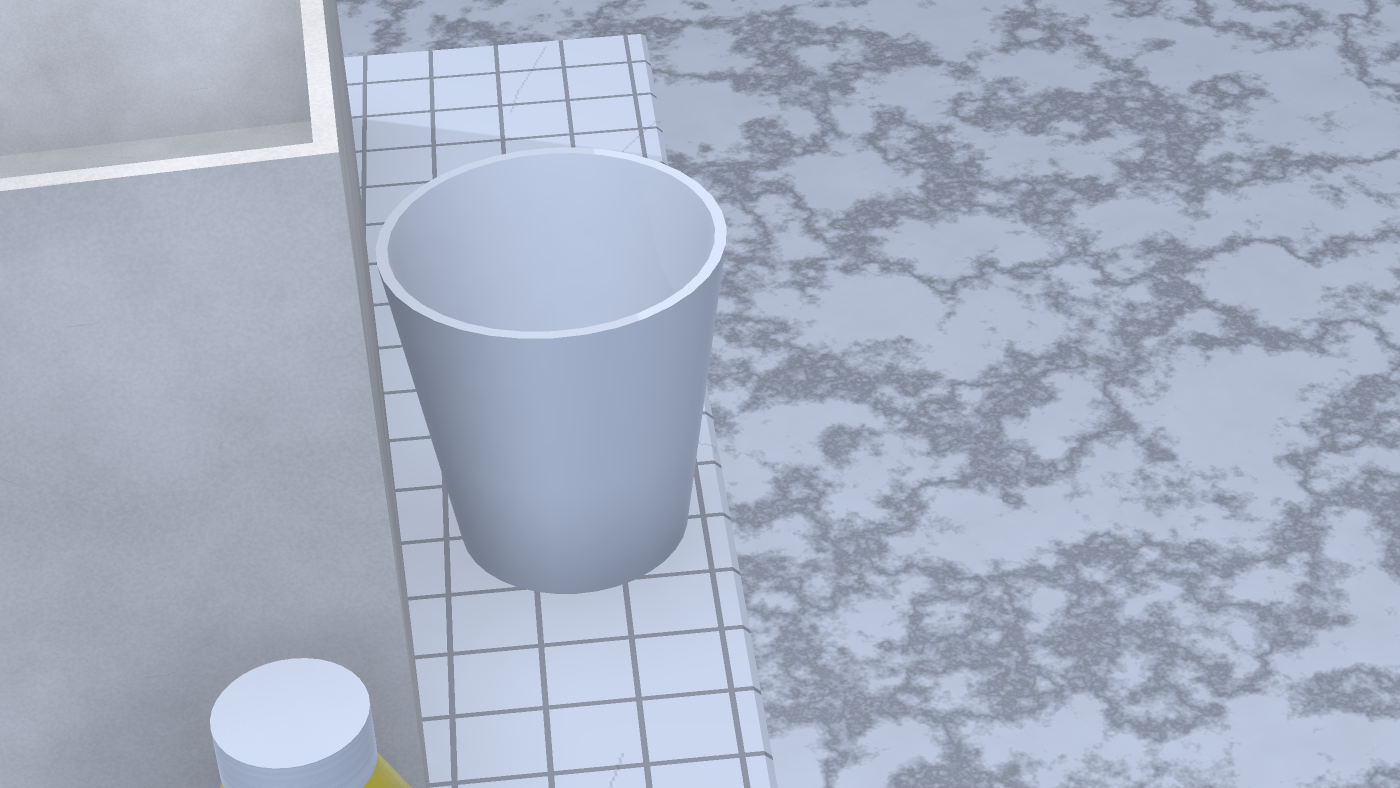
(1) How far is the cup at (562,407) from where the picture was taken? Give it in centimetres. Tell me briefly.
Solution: Roughly 63.8 centimeters from the viewpoint.
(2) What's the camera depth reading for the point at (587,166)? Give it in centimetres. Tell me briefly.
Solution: The point at (587,166) sits about 69.3 centimeters away.
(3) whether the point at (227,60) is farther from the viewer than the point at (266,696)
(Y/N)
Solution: Y
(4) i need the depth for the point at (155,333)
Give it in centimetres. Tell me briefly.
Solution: About 46.4 centimeters.
